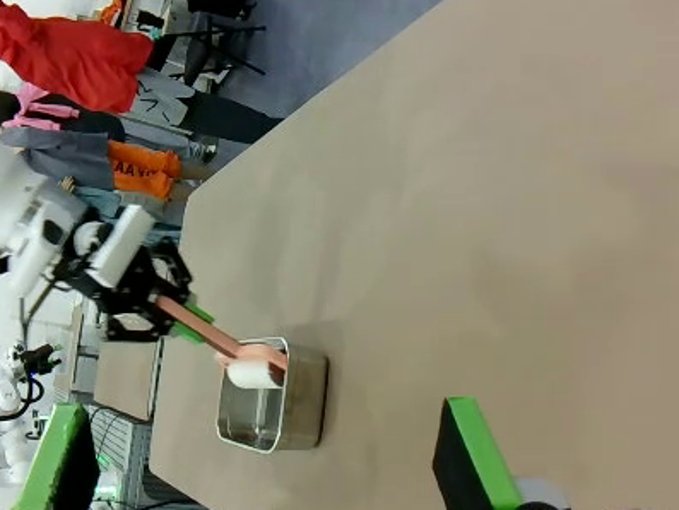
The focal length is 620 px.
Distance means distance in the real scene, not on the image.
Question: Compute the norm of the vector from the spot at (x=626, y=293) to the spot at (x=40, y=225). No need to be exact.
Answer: I get 485 millimetres.

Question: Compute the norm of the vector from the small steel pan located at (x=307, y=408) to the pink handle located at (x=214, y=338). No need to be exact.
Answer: I get 125 millimetres.

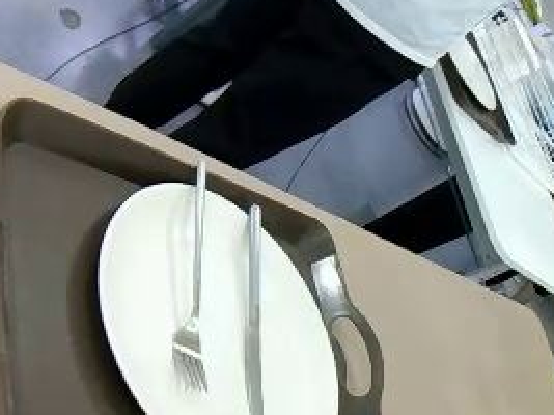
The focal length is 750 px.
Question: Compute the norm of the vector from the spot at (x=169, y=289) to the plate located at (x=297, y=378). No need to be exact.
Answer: I get 144 millimetres.

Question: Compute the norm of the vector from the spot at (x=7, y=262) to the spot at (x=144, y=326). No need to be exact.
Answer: I get 108 millimetres.

